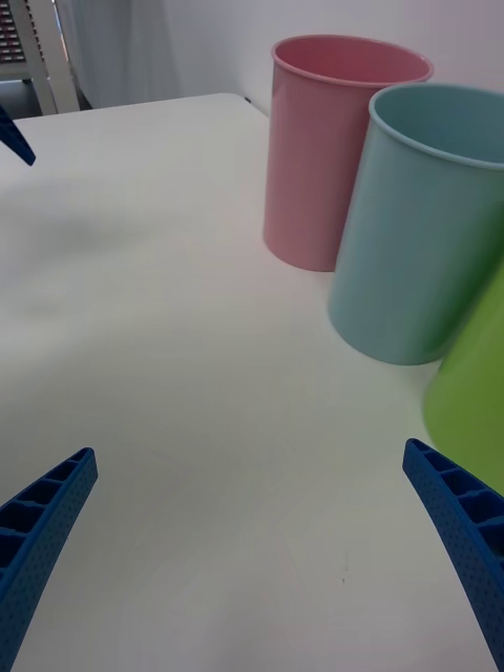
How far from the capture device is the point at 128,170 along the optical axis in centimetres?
70.0

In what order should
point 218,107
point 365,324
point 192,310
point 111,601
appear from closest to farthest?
1. point 111,601
2. point 365,324
3. point 192,310
4. point 218,107

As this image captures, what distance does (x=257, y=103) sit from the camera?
2.889ft

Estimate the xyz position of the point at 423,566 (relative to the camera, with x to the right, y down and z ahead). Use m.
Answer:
(0.135, 0.175, 0.314)

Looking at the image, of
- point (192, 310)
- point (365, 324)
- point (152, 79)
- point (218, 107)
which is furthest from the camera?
point (152, 79)

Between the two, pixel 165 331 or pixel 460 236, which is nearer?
pixel 460 236

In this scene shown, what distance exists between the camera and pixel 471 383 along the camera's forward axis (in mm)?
305

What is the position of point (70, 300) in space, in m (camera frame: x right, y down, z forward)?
(-0.208, -0.045, 0.483)

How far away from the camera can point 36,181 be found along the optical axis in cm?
65.9

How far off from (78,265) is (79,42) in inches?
85.64

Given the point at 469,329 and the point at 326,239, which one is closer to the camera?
the point at 469,329

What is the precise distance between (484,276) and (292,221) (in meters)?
0.223

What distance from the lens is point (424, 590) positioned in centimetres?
30.3

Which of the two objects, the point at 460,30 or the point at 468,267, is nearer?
the point at 468,267

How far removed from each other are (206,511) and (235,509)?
24mm

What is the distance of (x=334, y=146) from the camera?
41.0 centimetres

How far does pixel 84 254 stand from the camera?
21.36 inches

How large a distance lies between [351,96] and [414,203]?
5.57 inches

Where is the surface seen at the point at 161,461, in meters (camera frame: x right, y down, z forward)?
(-0.075, 0.106, 0.359)

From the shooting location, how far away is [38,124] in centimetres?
80.4

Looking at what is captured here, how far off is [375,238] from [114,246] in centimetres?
36.0

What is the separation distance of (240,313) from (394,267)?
193mm

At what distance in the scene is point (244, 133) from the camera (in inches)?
32.66
